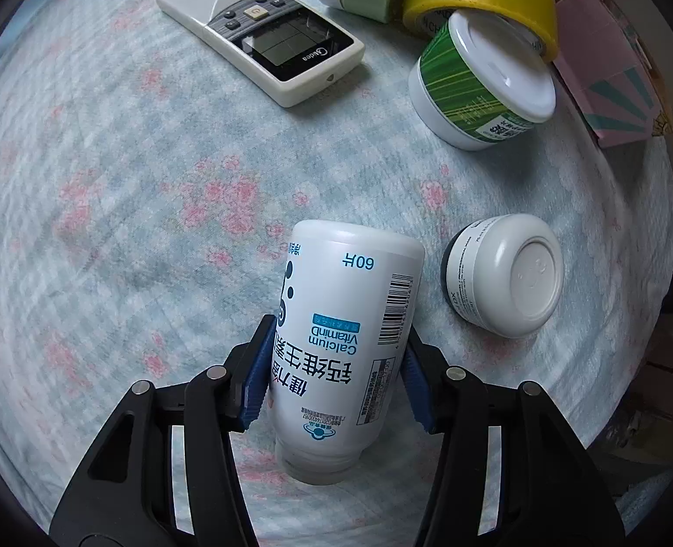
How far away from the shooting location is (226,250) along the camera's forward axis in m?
0.110

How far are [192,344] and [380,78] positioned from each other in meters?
0.167

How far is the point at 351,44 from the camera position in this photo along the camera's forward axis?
97 mm

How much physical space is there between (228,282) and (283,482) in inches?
4.85

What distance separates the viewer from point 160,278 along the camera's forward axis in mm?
104

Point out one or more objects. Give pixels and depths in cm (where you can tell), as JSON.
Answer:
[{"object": "pink carton", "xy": [616, 91]}, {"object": "bedsheet", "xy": [118, 205], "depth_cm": 9.6}, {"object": "upturned small white jar", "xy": [506, 275], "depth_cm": 9.0}, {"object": "white remote control", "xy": [267, 39], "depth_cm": 9.1}, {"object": "green-labelled tub", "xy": [476, 88], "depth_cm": 8.3}]

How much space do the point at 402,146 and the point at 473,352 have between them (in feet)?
0.391

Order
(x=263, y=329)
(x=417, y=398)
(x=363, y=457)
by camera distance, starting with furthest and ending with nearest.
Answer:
(x=363, y=457) > (x=263, y=329) > (x=417, y=398)

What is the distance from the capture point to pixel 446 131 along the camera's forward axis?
118 mm

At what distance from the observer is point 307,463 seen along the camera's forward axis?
0.294 ft

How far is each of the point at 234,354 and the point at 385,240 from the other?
6.7cm

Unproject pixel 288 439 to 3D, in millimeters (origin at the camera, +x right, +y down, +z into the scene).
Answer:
(-18, 64, 88)

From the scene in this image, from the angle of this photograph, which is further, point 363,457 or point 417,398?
point 363,457

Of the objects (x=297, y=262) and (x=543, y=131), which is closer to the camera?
(x=297, y=262)

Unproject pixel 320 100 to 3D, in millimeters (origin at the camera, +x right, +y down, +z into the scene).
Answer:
(-8, -85, 112)

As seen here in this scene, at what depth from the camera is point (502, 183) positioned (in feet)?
0.434

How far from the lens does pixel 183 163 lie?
0.337ft

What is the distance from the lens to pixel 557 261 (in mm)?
94
